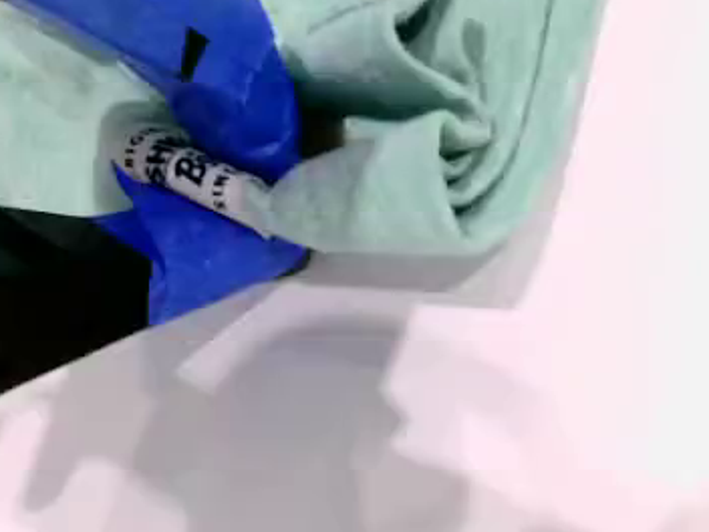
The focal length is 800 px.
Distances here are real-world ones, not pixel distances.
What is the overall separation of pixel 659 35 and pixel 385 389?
0.071m

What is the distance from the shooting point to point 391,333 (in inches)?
5.36

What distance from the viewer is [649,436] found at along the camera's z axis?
116mm

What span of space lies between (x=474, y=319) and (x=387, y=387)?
19mm

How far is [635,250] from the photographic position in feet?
0.396

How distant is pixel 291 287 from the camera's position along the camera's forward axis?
5.73 inches

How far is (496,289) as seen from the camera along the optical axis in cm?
13.0

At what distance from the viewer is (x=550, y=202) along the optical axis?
127 mm

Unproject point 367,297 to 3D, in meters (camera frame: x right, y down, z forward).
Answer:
(0.002, 0.006, 0.139)

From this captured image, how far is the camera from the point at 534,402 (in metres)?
0.124

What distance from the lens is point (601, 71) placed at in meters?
0.126

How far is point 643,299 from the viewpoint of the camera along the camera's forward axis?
0.392 feet

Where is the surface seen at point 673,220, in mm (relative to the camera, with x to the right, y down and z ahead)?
(48, -7, 120)

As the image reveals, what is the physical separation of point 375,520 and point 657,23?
0.300 feet

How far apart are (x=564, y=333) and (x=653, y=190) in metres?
0.025

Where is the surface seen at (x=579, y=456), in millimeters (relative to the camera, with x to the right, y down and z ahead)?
(34, 29, 119)
